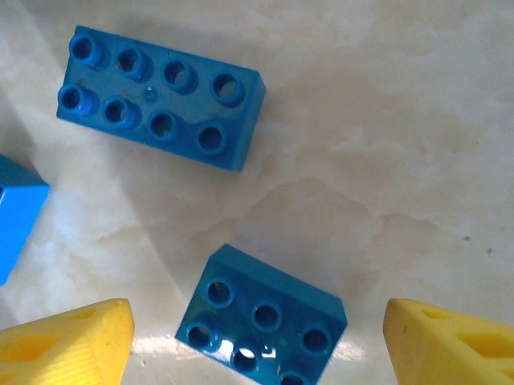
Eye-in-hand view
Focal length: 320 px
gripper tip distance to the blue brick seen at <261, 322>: 0.5 centimeters
